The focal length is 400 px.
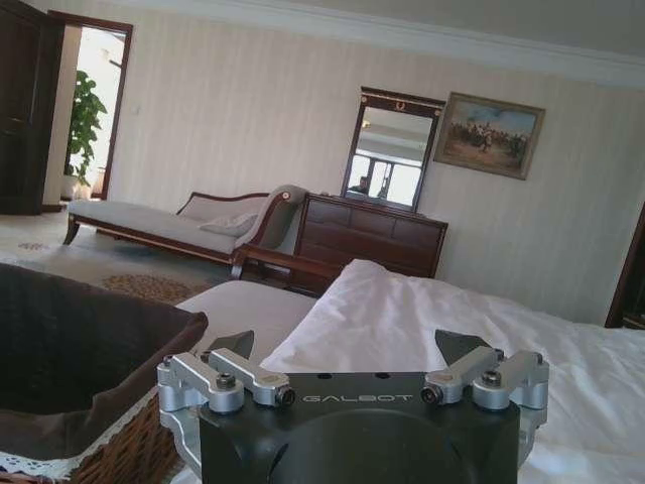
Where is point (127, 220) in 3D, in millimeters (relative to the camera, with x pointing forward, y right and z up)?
(3230, -1601, 219)

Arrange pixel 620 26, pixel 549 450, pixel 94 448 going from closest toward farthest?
pixel 94 448, pixel 549 450, pixel 620 26

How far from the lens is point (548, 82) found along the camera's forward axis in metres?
3.33

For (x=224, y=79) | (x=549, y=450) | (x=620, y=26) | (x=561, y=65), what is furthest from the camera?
(x=224, y=79)

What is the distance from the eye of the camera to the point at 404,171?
3.55 metres

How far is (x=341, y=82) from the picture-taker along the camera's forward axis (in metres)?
3.58

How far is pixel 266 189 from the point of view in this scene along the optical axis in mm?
3763

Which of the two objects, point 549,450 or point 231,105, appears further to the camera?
point 231,105

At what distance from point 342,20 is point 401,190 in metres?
1.59

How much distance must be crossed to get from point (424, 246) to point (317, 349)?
2.62 meters

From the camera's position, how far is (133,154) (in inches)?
154.02

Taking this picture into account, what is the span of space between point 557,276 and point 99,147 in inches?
187.39

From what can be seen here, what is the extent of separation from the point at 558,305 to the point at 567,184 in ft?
3.45

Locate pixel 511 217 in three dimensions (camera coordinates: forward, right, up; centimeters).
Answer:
(346.5, 164.0, 26.1)

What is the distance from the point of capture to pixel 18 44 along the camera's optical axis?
361.0 centimetres

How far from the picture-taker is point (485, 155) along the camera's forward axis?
3.45 meters

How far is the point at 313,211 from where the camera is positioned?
324.8 centimetres

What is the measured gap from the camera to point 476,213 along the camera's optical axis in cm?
350.9

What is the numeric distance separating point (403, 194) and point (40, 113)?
3655mm

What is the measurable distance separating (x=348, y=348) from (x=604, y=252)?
3579 millimetres

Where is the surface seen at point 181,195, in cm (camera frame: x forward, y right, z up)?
(388.5, -138.9, 50.9)

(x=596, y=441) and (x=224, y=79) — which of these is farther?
(x=224, y=79)

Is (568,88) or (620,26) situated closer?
(620,26)
